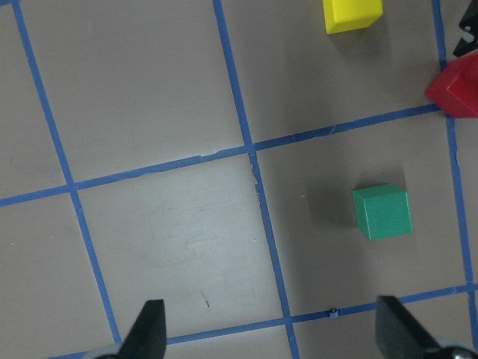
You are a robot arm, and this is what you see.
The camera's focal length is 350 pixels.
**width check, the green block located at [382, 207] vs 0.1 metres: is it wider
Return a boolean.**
false

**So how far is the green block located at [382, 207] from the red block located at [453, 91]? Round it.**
about 0.14 metres

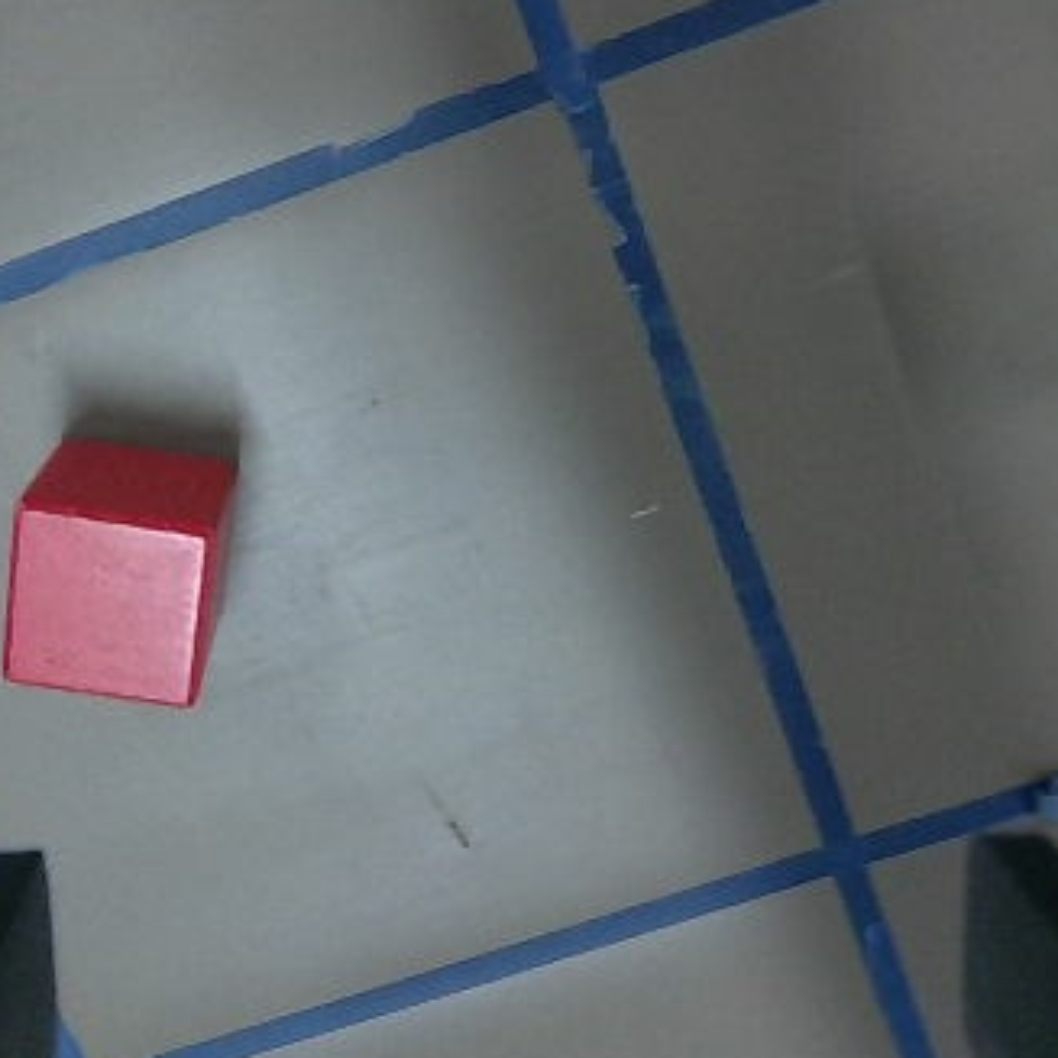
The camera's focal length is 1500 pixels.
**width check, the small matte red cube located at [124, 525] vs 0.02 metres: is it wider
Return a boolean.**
true

